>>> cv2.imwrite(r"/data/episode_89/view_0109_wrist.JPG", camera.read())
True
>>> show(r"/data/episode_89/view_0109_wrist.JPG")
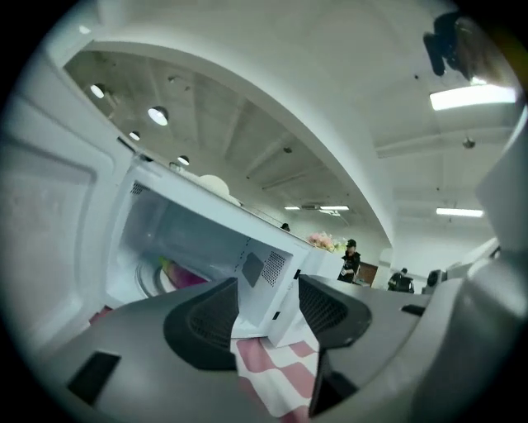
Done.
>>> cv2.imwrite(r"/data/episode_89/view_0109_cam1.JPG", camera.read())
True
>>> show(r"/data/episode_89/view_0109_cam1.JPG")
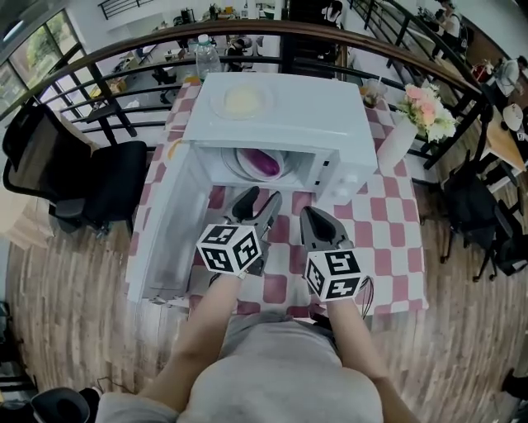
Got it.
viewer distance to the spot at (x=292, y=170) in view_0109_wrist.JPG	3.77m
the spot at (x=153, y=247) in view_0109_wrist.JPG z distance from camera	0.29m
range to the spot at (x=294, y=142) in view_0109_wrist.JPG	2.75m
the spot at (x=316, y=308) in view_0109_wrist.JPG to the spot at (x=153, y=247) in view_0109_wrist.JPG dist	0.43m
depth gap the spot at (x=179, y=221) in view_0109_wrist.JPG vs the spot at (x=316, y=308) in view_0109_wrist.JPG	0.28m
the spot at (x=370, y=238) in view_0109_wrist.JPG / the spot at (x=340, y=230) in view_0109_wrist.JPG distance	1.17m
